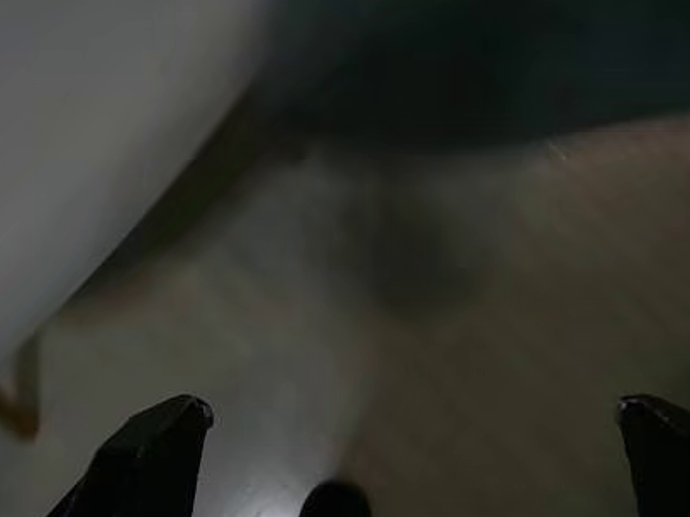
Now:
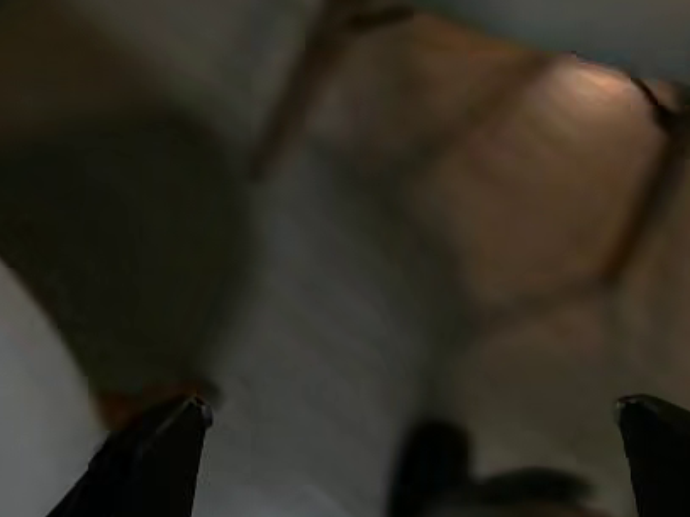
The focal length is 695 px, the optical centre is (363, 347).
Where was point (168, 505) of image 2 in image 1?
on the gripper
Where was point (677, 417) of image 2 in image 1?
on the gripper
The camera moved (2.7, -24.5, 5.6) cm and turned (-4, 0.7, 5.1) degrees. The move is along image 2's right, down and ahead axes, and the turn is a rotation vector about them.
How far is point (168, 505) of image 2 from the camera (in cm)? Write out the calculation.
In image 1: it moves with the camera, so can't triangulate
Depth by eye ≈ 9.4 cm
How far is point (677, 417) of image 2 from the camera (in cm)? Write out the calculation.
In image 1: it moves with the camera, so can't triangulate
Depth by eye ≈ 10.0 cm
